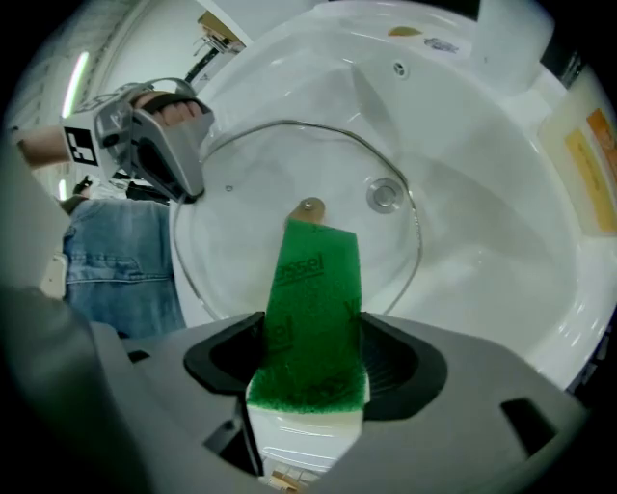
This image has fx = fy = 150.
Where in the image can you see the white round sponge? No white round sponge in view
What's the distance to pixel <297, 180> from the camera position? 23.1cm
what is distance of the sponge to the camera 9.1cm
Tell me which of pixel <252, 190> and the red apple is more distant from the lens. No red apple in view
